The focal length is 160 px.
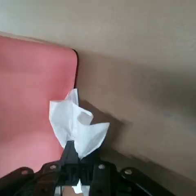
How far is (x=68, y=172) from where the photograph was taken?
0.362 ft

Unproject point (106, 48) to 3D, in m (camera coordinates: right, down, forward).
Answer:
(0.008, -0.046, 0.147)

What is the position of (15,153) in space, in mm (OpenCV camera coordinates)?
(-84, 56, 156)

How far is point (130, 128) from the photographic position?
0.14m

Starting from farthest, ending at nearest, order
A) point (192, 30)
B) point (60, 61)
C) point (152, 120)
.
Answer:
point (60, 61) > point (152, 120) > point (192, 30)

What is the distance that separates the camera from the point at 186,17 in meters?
0.10

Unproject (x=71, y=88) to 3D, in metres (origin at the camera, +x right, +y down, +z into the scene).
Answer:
(-0.031, -0.012, 0.184)

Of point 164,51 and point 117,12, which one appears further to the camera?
point 117,12

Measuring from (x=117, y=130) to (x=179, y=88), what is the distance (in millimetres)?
67

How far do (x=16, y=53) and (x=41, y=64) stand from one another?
24mm

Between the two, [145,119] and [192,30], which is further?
[145,119]

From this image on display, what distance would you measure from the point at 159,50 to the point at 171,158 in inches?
3.06

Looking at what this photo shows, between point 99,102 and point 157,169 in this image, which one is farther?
point 99,102

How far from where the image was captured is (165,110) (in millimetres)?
114

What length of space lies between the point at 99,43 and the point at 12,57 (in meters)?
0.08

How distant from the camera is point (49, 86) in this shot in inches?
6.32

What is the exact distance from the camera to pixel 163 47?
0.11 metres

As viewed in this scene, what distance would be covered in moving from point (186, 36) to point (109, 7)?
7.3 centimetres

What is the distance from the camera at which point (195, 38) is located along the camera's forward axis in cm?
9.6

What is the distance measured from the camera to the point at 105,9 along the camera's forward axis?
0.467 ft

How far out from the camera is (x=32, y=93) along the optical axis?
14.9cm

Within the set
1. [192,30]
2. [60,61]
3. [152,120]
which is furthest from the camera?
[60,61]

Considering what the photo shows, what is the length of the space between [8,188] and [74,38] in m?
0.15
